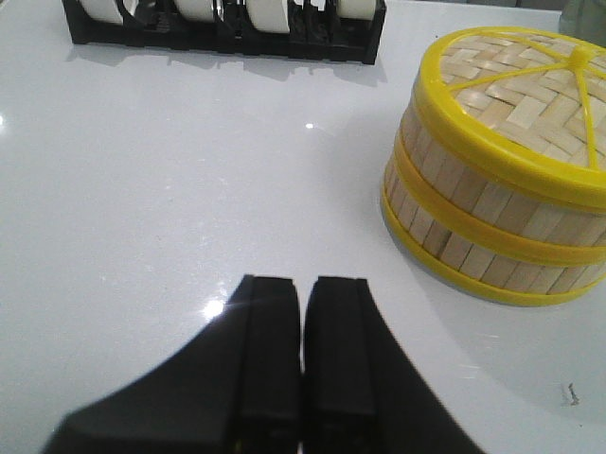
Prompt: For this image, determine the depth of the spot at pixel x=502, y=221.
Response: about 33.6cm

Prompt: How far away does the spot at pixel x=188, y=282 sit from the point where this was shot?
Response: about 37.3cm

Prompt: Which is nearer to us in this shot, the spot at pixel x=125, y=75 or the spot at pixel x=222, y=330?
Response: the spot at pixel x=222, y=330

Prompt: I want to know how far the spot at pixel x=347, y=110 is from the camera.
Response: about 57.1cm

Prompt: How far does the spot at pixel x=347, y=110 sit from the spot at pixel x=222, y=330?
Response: about 50.7cm

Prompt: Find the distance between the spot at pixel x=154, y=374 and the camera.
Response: about 7.4cm

